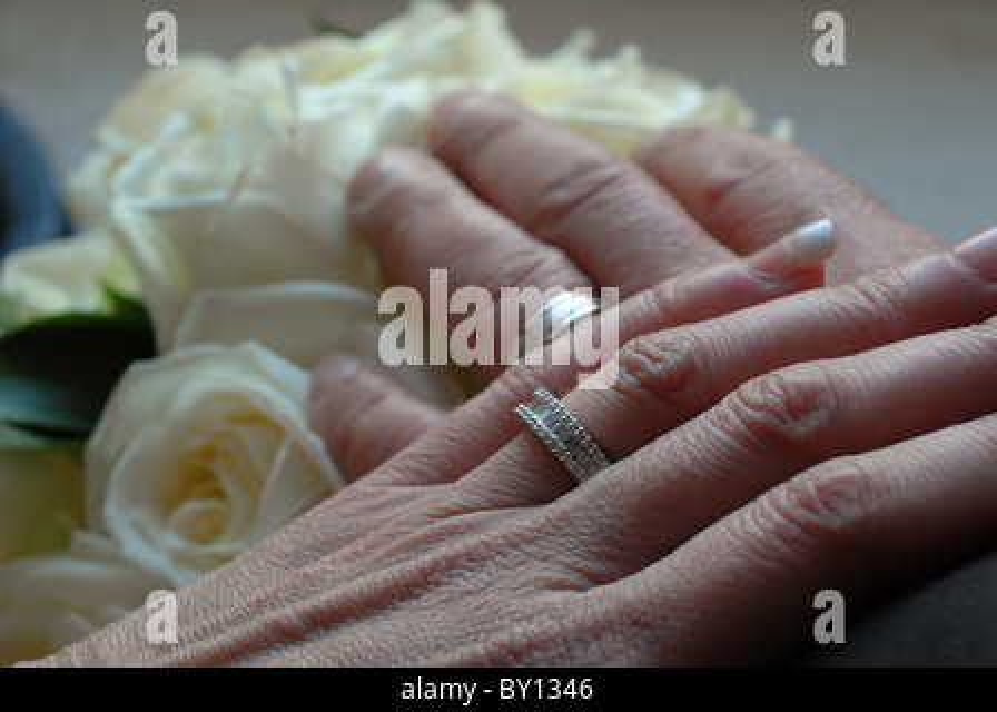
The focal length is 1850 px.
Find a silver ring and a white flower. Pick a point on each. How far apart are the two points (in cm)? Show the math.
Silver ring: at (561, 434), depth: about 35.0 cm
White flower: at (203, 457), depth: about 39.2 cm
Difference across the image: about 7.5 cm
Depth difference = 39.2 - 35.0 = 4.2 cm
Distance = sqrt(difference across the image^2 + depth difference^2) = sqrt(7.5^2 + 4.2^2) = 8.6 cm
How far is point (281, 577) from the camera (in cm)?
35.4
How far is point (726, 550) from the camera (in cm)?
31.5
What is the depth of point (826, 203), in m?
0.41
